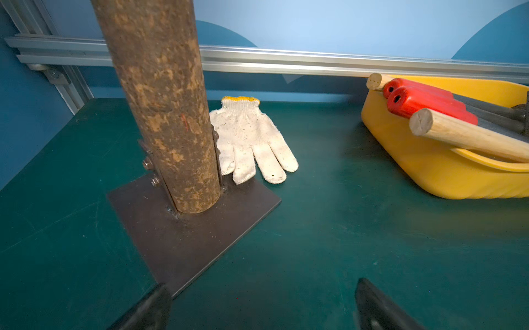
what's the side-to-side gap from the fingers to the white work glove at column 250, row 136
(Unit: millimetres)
left by 16
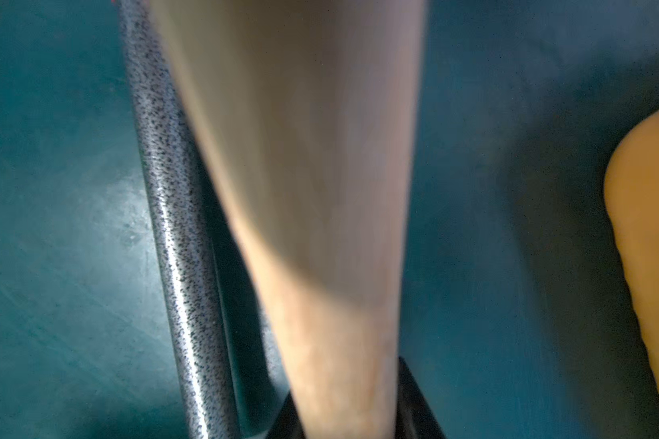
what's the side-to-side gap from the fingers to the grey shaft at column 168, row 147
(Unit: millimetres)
left by 78
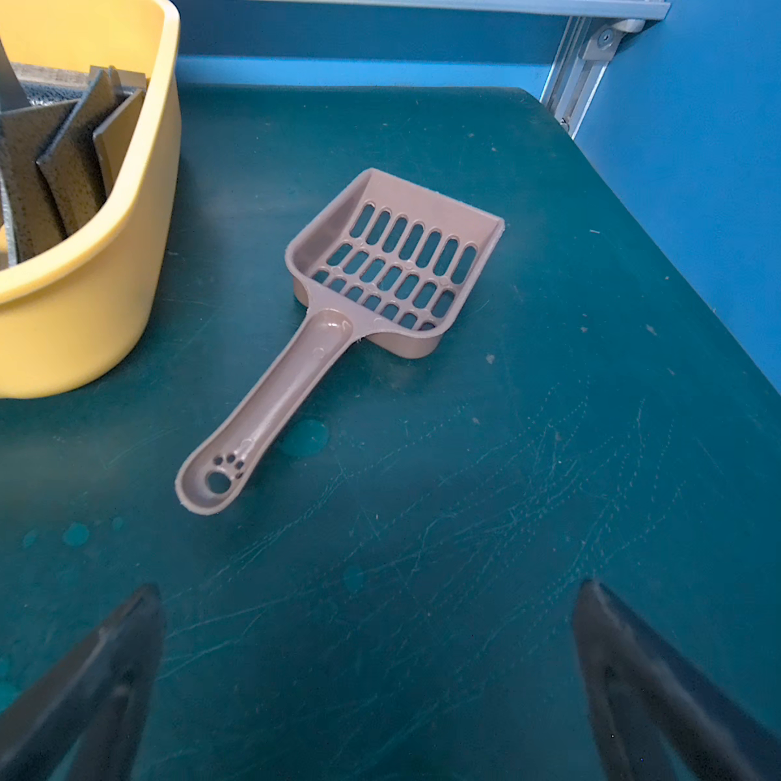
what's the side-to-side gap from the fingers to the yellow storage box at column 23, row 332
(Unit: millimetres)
left by 109
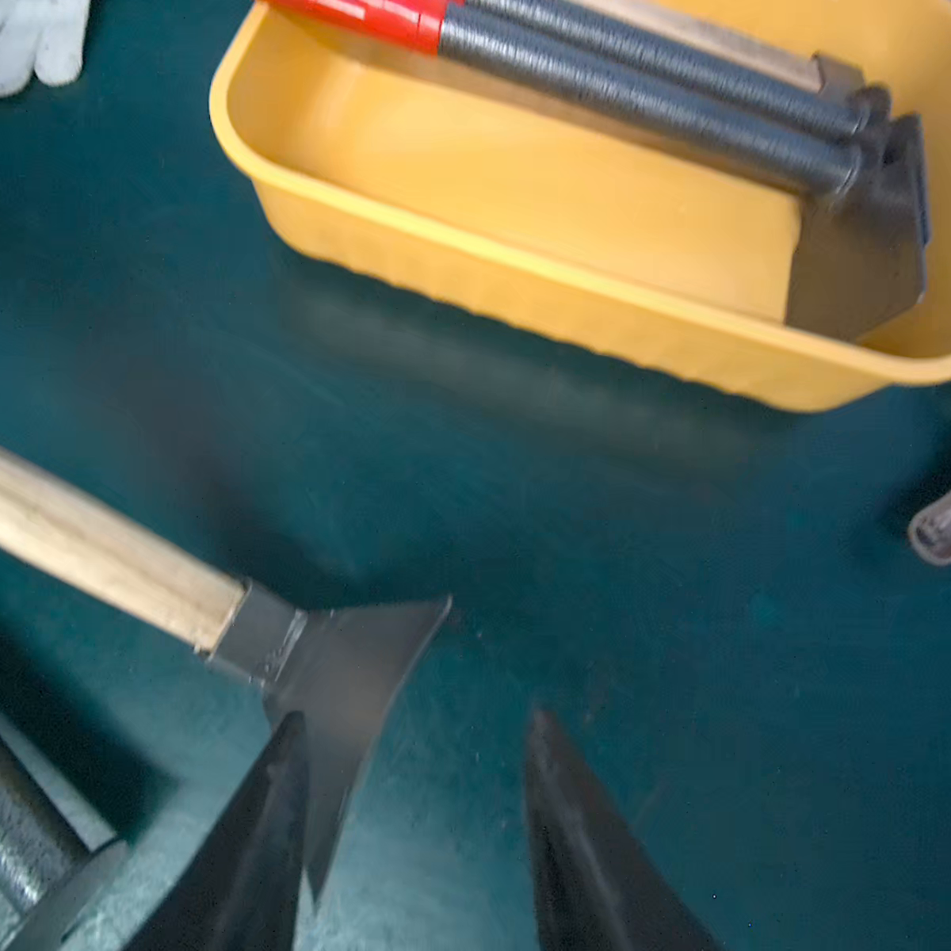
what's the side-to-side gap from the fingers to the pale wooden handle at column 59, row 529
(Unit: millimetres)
left by 109
